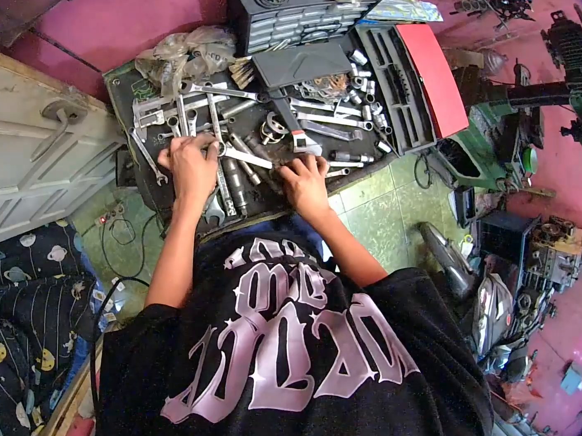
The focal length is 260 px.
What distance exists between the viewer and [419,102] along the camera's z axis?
63.0cm

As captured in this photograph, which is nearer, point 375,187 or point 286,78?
point 286,78

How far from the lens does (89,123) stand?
0.467 m

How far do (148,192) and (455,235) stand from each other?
2032mm

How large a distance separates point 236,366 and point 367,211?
1.382 metres

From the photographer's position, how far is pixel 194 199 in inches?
15.53

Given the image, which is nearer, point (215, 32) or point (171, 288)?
point (171, 288)

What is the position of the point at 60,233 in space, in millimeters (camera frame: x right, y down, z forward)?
(-1265, 95, 980)

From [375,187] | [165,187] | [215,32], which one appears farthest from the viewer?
[375,187]

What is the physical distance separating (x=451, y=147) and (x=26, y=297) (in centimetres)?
255.9

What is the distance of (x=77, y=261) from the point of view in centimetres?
101.0

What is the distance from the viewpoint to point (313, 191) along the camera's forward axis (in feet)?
1.605

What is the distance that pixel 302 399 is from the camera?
6.86 inches

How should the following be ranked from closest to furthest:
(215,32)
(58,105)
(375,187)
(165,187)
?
1. (58,105)
2. (215,32)
3. (165,187)
4. (375,187)

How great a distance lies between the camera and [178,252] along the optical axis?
1.230 feet

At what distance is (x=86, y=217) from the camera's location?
1130mm

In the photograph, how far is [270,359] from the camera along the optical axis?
209 mm

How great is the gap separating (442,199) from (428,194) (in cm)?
14.8

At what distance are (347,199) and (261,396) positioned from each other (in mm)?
1351

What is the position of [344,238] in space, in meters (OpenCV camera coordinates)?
(0.101, 0.038, 0.474)

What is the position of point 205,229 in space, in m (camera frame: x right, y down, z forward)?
(-0.200, 0.027, 0.574)

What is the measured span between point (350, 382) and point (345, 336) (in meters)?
0.057
